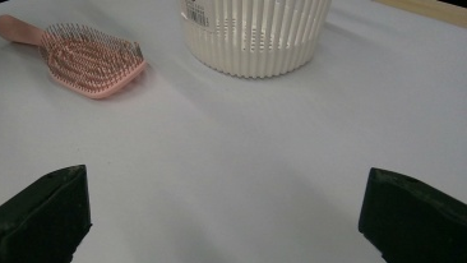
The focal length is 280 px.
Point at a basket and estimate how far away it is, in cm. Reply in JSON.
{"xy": [257, 35], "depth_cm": 23.6}
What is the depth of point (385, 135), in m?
0.215
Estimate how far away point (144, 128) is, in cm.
24.1
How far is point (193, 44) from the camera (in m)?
0.279
